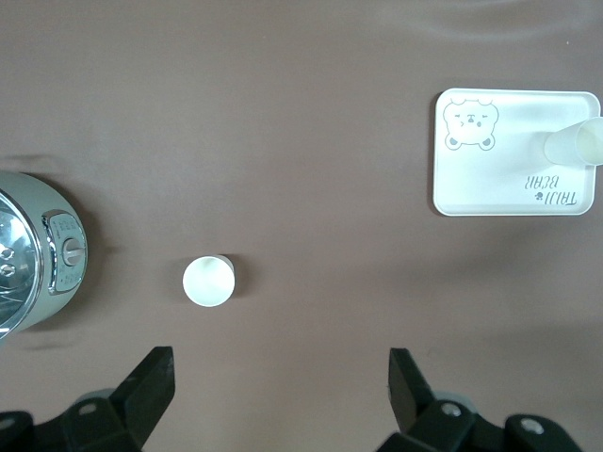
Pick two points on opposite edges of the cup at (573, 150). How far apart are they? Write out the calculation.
Real size ≈ 6.5 cm
Opposite edges: (573, 125), (573, 165)
Size in the image = 165 − 125 = 40 px
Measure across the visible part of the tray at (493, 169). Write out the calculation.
Real size ≈ 22.2 cm
Opposite edges: (514, 215), (518, 90)
Size in the image = √((518 − 514)² + (215 − 90)²) = 125 px
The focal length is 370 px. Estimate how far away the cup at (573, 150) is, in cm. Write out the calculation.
Depth = focal length × real size / size in the image = 370 × 6.5 / 40 = 60.1 cm
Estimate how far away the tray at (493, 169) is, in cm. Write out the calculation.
Depth = focal length × real size / size in the image = 370 × 22.2 / 125 = 65.7 cm
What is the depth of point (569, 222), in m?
0.678
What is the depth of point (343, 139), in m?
0.630
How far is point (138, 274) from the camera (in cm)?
62.1
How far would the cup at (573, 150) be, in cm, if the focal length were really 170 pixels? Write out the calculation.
Depth = focal length × real size / size in the image = 170 × 6.5 / 40 = 27.6 cm
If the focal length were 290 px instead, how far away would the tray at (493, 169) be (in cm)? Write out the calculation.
Depth = focal length × real size / size in the image = 290 × 22.2 / 125 = 51.5 cm
